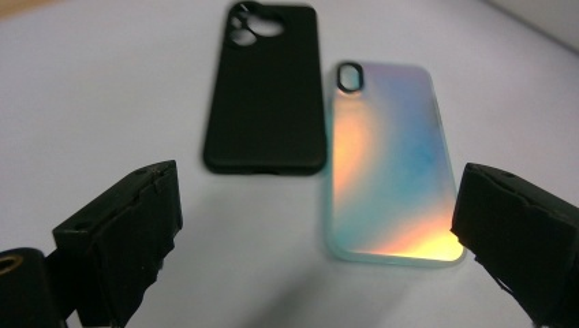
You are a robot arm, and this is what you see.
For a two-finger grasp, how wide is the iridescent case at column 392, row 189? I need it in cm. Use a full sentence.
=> The width of the iridescent case at column 392, row 189 is 7.6 cm.
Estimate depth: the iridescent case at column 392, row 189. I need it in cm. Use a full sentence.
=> The iridescent case at column 392, row 189 sits 18.0 cm from the camera.
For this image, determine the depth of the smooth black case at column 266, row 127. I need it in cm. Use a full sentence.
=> Along the camera's viewing axis, the smooth black case at column 266, row 127 is 18.8 cm out.
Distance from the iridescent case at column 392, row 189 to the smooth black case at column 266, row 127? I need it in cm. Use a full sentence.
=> The estimated distance from the iridescent case at column 392, row 189 to the smooth black case at column 266, row 127 is 8.6 cm.
